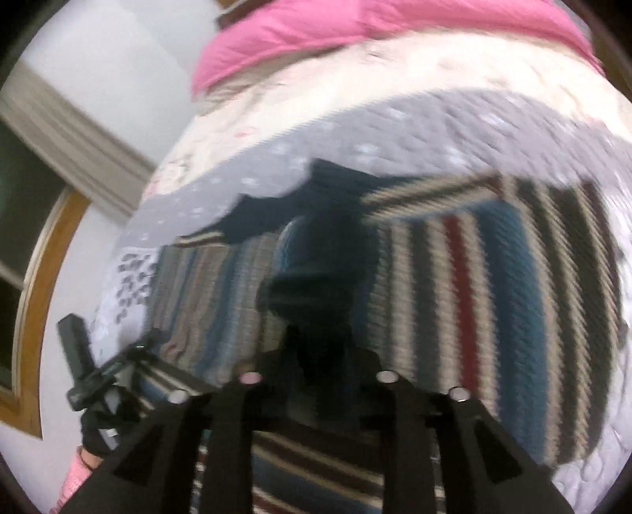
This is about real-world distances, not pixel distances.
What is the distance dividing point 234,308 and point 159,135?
145.3 centimetres

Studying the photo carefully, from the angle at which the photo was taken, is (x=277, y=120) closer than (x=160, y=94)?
Yes

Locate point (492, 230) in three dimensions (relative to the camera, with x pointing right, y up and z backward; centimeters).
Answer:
(10.9, 2.4, -11.9)

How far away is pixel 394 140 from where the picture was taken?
196mm

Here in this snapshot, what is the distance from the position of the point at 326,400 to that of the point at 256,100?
24.57 inches

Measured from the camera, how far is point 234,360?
0.183 metres

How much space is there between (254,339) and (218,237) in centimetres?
15.6

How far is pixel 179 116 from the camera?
1157 millimetres

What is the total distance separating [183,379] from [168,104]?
1655mm

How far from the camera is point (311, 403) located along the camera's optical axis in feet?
0.471

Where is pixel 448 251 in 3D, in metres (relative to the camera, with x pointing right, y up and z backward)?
(0.082, 0.011, -0.134)

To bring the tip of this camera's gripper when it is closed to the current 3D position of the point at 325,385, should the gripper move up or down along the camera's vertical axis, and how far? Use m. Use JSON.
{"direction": "down", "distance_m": 0.037}

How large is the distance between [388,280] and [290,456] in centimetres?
14.2

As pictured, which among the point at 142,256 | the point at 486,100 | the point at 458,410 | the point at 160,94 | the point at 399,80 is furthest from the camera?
the point at 160,94

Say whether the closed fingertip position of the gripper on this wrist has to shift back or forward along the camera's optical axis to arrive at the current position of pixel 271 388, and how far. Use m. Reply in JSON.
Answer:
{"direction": "back", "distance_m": 0.051}

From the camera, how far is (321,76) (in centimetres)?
36.0

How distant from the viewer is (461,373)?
0.348ft

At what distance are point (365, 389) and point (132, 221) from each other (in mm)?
734

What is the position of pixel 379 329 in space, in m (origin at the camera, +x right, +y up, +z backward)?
(0.039, -0.037, -0.143)

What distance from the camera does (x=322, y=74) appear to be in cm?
36.5

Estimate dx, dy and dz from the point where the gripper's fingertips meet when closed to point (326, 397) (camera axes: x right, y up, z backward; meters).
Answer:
(0.006, -0.045, -0.011)

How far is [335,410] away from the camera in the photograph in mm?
134

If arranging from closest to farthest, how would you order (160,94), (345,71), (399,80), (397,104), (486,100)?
1. (486,100)
2. (397,104)
3. (399,80)
4. (345,71)
5. (160,94)

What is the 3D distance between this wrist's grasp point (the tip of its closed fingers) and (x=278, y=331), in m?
0.059

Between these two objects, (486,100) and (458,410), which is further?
(486,100)

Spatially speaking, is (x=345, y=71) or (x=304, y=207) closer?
(x=304, y=207)

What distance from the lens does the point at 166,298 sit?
296 mm
